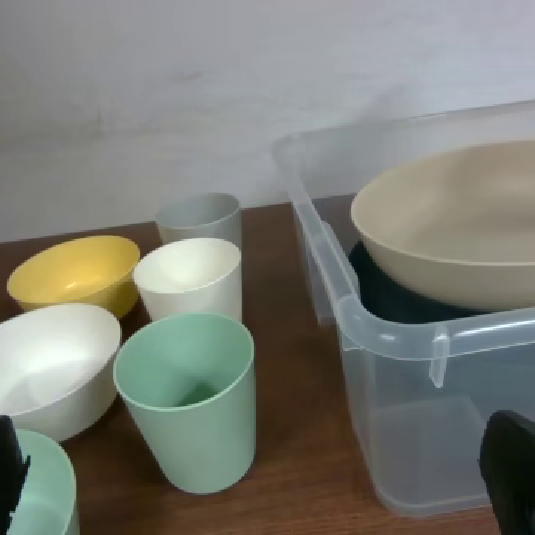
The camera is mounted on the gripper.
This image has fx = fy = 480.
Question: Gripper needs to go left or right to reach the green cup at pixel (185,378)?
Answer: Left

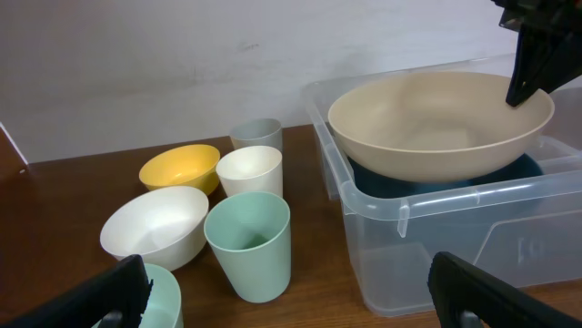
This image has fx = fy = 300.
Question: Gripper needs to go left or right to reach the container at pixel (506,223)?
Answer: Right

